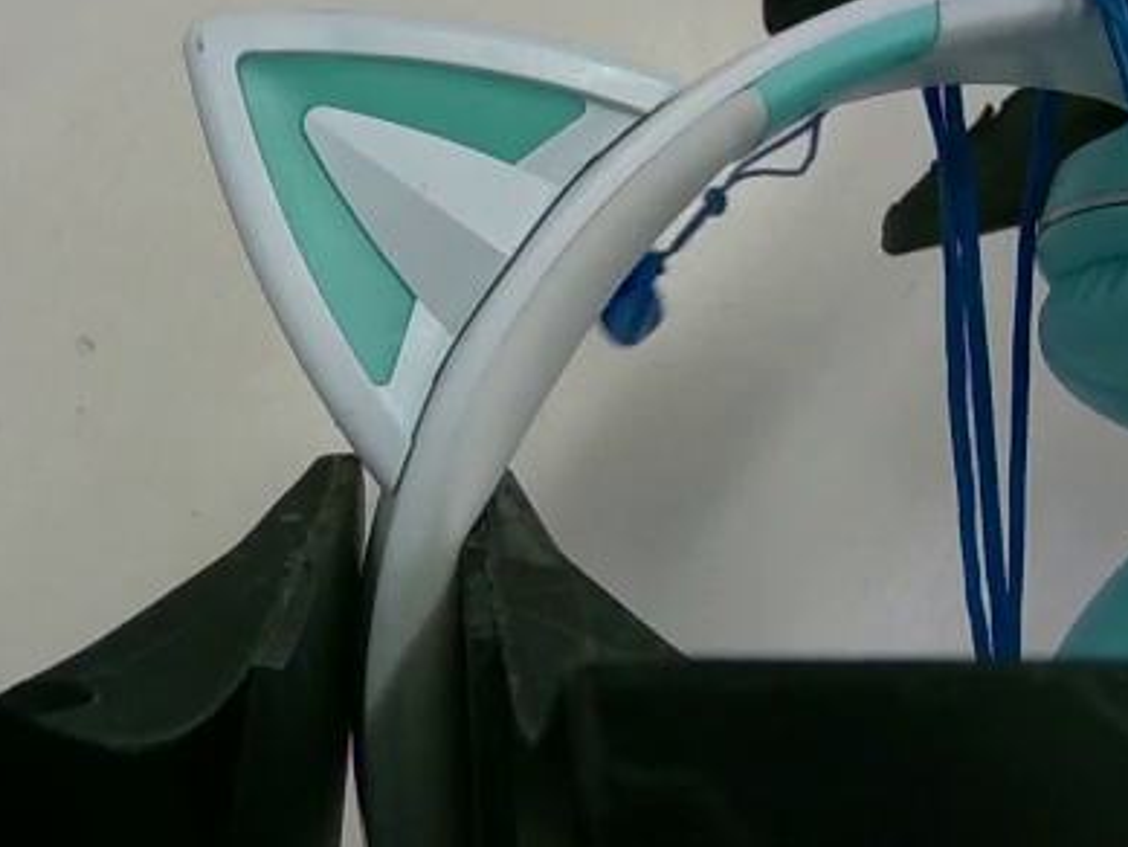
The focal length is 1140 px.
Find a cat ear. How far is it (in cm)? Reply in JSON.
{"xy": [392, 155], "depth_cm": 12.0}
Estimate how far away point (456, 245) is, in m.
0.12
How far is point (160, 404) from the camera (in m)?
0.46
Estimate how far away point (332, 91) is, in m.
0.12
